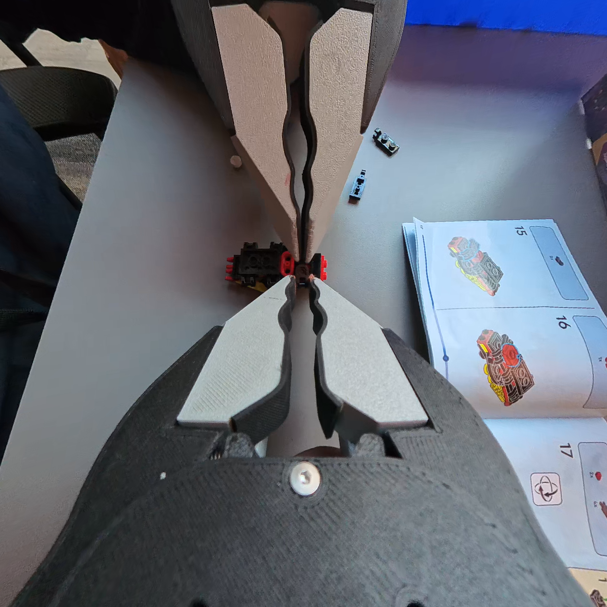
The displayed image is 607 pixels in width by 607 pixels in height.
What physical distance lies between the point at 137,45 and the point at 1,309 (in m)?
0.231

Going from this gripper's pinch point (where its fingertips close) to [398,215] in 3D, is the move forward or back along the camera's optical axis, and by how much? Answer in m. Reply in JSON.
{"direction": "forward", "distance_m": 0.028}

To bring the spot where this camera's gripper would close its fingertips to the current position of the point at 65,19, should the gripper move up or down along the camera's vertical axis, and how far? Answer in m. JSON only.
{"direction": "up", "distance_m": 0.210}

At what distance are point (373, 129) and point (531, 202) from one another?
0.411 feet

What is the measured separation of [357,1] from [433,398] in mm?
147

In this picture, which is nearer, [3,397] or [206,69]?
[206,69]

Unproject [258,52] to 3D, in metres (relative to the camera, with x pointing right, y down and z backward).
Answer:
(-0.018, -0.099, -0.101)

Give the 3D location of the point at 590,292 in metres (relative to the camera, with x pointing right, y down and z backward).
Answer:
(0.172, -0.007, -0.153)

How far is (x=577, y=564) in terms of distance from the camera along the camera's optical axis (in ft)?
0.436

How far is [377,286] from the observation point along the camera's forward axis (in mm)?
170

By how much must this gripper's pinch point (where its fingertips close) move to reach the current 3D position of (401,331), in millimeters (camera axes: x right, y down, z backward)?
(63, 32, -11)

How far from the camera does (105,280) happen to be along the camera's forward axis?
176mm

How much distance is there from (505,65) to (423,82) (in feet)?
0.221

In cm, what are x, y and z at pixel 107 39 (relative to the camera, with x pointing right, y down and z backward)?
(-16.6, -22.3, -21.5)

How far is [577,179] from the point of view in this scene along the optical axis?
182mm

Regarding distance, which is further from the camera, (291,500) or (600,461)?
(600,461)

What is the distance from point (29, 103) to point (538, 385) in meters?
0.508

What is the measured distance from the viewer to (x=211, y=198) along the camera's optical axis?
0.188 metres

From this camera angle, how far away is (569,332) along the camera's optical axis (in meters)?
0.140

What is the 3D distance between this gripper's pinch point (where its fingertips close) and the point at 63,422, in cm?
17.2

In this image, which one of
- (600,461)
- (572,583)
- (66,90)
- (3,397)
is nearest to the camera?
(572,583)

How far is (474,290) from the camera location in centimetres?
15.3

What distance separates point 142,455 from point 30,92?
425mm

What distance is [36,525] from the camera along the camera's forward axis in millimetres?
145

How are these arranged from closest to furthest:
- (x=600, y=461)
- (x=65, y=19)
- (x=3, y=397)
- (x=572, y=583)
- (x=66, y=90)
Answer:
(x=572, y=583) < (x=600, y=461) < (x=3, y=397) < (x=65, y=19) < (x=66, y=90)

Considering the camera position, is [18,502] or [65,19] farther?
[65,19]

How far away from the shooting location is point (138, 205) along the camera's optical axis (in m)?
0.188
